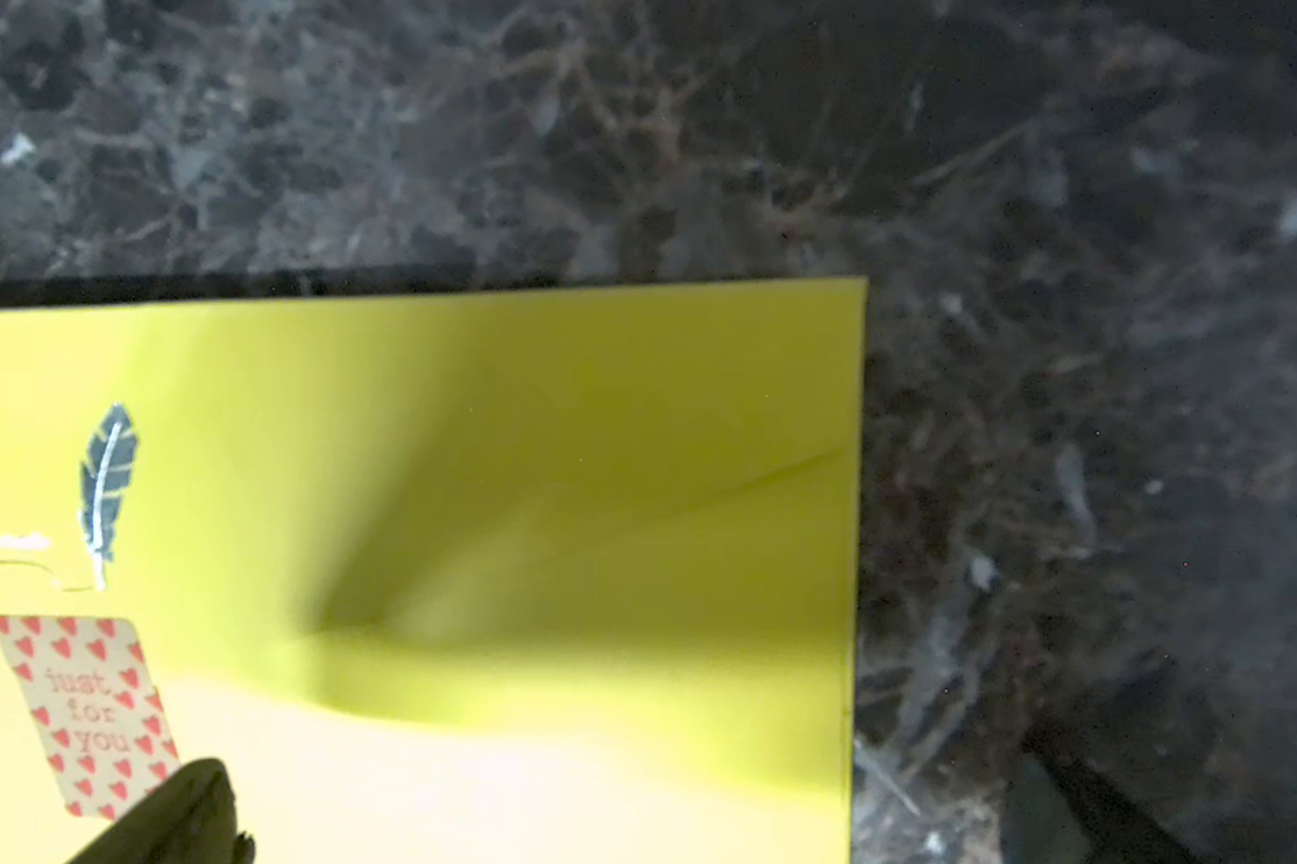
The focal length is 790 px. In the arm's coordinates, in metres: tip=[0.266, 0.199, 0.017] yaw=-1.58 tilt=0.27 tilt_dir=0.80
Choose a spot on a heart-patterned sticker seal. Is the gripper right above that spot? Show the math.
Heart-patterned sticker seal: at (82, 713)
Going straight down, the gripper lands at: (637, 738)
Gap right in the image ≈ -0.086 m
Gap up in the image ≈ -0.009 m (measured parallel to the ground, though from here the point appears above the landing spot)
Image right, in the arm's axes = (cos(yaw), sin(yaw)) = (cos(-1.58), sin(-1.58)) = (-0.009, -1.000)
Image up, in the arm's axes = (-sin(yaw), cos(yaw)) = (1.000, -0.009)
Move = gap right × image right + gap up × image up = -0.086 × (-0.009, -1.000) + (-0.009) × (1.000, -0.009) = (-0.008, 0.086) m
Target = tip + move = (0.266, 0.199) + (-0.008, 0.086) = (0.258, 0.285) m
Distance to move = √((-0.008)² + 0.086²) = 0.086 m
Lined up (within 0.02 m)? 0.086 ≥ 0.02, so no
